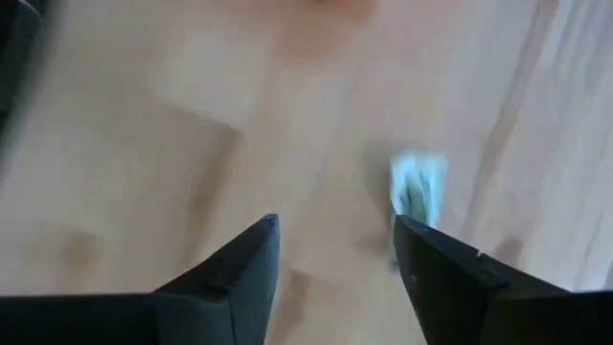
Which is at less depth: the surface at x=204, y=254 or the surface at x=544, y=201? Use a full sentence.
The nearer to the camera, of the surface at x=204, y=254 and the surface at x=544, y=201, is the surface at x=204, y=254.
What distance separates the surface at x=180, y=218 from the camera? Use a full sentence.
The z-distance from the camera to the surface at x=180, y=218 is 14.5 centimeters.
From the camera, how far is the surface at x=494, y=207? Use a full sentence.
The camera is separated from the surface at x=494, y=207 by 16.7 centimeters.
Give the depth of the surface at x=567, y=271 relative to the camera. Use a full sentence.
Looking through the camera, the surface at x=567, y=271 is about 17.5 centimeters away.
